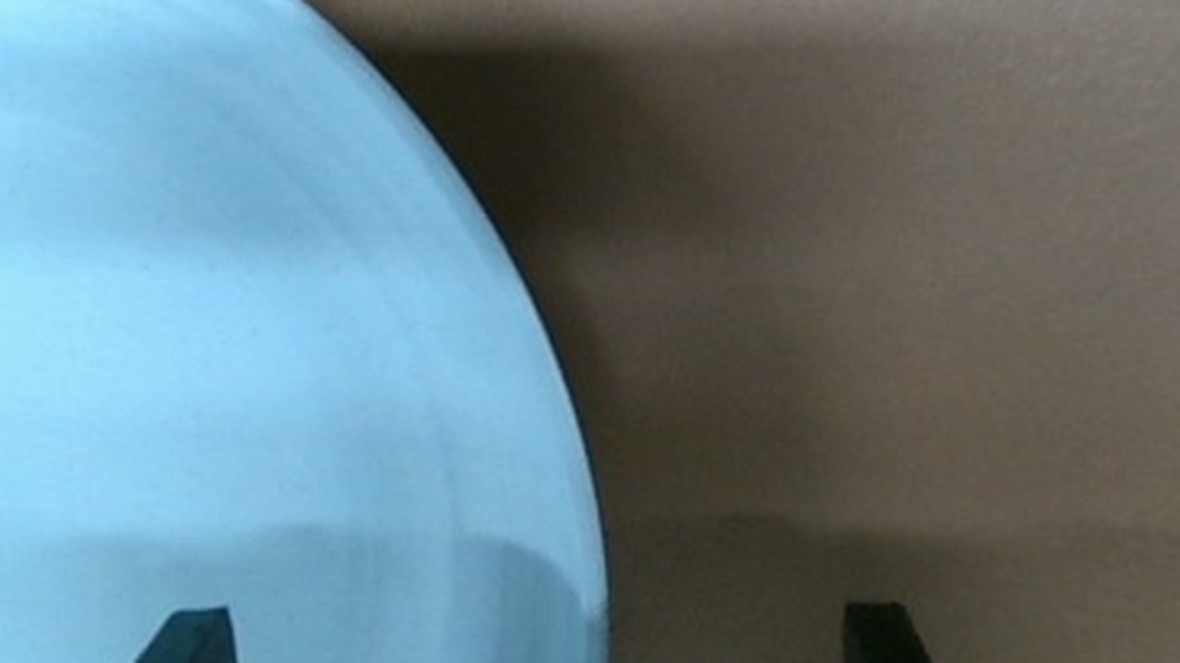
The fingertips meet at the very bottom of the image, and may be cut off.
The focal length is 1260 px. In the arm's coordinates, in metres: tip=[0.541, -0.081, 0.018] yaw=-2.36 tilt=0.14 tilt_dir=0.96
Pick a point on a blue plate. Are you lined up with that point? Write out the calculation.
Blue plate: at (50, 302)
Going straight down, the gripper lands at: (551, 618)
Error right in the image: about -0.080 m
Error up in the image: about 0.040 m
Image right, in the arm's axes = (cos(yaw), sin(yaw)) = (cos(-2.36), sin(-2.36)) = (-0.710, -0.704)
Image up, in the arm's axes = (-sin(yaw), cos(yaw)) = (0.704, -0.710)
Move = error right * image right + error up * image up = -0.080 * (-0.710, -0.704) + 0.040 * (0.704, -0.710) = (0.085, 0.028) m
Goal = tip + move = (0.541, -0.081) + (0.085, 0.028) = (0.626, -0.053) m
Length of the move = sqrt(0.085^2 + 0.028^2) = 0.089 m
Lined up (within 0.02 m)? 0.089 >= 0.02, so no
